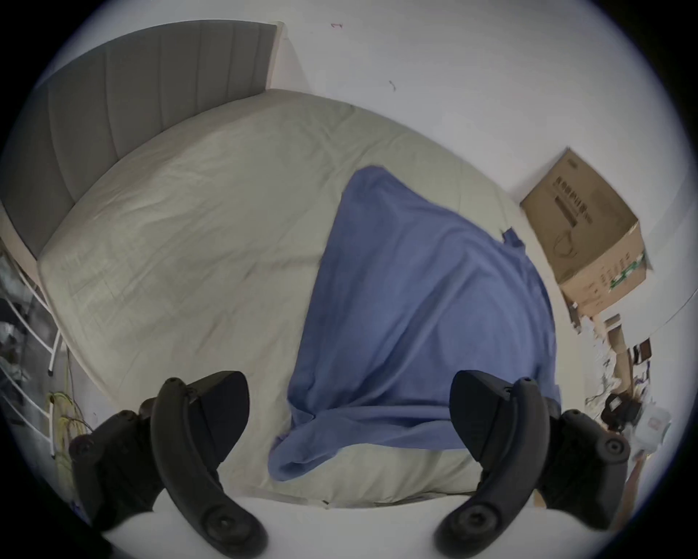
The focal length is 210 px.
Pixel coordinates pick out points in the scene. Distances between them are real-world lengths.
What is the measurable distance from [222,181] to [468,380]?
375 mm

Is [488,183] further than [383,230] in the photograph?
Yes

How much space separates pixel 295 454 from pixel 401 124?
3.649 ft

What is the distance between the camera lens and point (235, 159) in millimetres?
299

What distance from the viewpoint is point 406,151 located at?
0.543 m

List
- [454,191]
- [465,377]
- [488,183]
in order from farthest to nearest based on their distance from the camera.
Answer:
[488,183] > [454,191] > [465,377]

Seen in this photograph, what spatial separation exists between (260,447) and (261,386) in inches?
2.25

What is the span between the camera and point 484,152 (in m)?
0.762

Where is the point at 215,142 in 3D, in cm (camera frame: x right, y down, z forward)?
(-28.3, -29.2, 31.5)

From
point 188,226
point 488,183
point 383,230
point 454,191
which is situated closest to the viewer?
point 188,226

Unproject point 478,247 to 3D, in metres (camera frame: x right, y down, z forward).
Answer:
(0.266, -0.068, 0.370)

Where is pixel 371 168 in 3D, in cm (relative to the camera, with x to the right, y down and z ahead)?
(4.6, -23.4, 39.2)

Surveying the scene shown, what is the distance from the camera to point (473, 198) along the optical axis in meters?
0.542

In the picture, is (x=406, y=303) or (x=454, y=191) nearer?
(x=406, y=303)

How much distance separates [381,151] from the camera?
0.475m

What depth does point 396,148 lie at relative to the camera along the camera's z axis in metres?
0.529

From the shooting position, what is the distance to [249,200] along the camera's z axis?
0.259 metres

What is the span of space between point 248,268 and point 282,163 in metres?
0.229

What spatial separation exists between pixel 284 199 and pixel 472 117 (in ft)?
3.253

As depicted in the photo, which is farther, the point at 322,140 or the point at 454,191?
the point at 454,191

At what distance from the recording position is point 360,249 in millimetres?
272

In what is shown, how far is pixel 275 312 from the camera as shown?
0.648ft

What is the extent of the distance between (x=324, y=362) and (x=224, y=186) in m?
0.287
